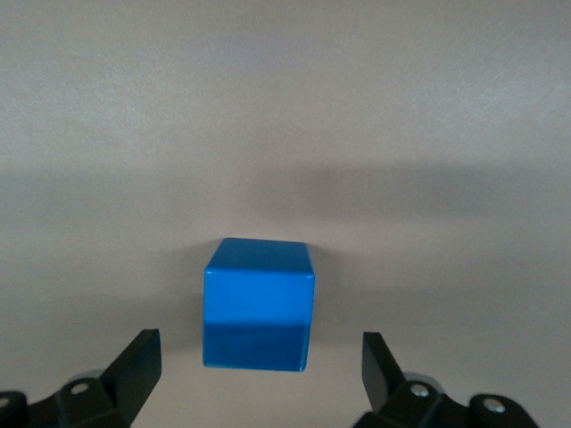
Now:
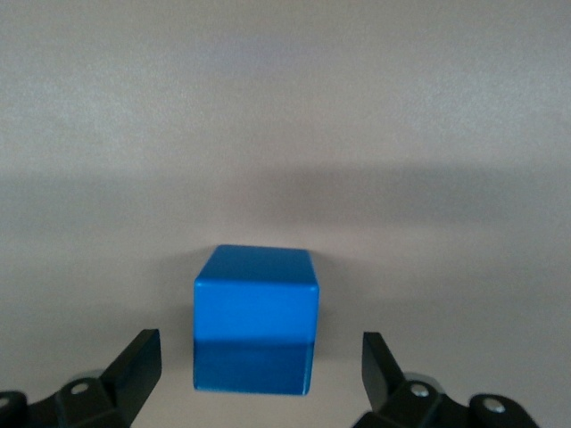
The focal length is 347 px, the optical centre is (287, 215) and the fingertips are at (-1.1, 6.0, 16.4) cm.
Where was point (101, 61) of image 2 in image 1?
[118, 70]
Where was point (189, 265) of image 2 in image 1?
[197, 256]
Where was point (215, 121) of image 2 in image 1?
[221, 125]
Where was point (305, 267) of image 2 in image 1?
[303, 258]
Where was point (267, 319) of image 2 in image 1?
[268, 303]
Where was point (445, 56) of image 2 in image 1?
[431, 67]
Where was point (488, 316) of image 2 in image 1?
[471, 304]
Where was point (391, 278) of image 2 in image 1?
[381, 269]
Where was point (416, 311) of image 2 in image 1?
[404, 299]
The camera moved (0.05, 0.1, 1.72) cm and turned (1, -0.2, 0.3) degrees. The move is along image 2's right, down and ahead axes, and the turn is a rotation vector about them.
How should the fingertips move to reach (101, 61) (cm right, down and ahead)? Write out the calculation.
Same point in image 1: (118, 70)
Lens distortion: small
Corrected for the turn = (118, 70) rotated by (-1, 0.2, -0.3) degrees = (120, 78)
Parallax in x = 120 - 101 = 19 px
Pixels from centre = 120 - 287 = -167 px
Depth = (focal length · move right - pixels from centre · move ahead) / parallax = (347 · 0.05 - (-167) · 1.72) / 19 = (17.35 - (-287.24)) / 19 = 304.59 / 19 = 16.0 cm
Right of the camera ≈ -8.7 cm
Down from the camera ≈ -7.2 cm
From the fingertips = (right, down, depth) - fingertips = (-8.7, -7.2, 16.0) - (-1.1, 6.0, 16.4) = (-7.6, -13.2, -0.4) cm
Between the fingers? no
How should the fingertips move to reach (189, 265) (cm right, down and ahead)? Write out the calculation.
Same point in image 1: (197, 256)
Lens distortion: small
Corrected for the turn = (197, 256) rotated by (-1, 0.2, -0.3) degrees = (198, 263)
Parallax in x = 198 - 189 = 9 px, too small to triangulate
Estimated depth ≈ 17.9 cm
Right of the camera = (x - centre x) · depth / focal length = (189 - 287) · 17.9 / 347 = -5.1 cm
Down from the camera = (y - centre y) · depth / focal length = (265 - 215) · 17.9 / 347 = 2.6 cm
From the fingertips = (right, down, depth) - fingertips = (-5.1, 2.6, 17.9) - (-1.1, 6.0, 16.4) = (-4.0, -3.4, 1.5) cm
Between the fingers? no
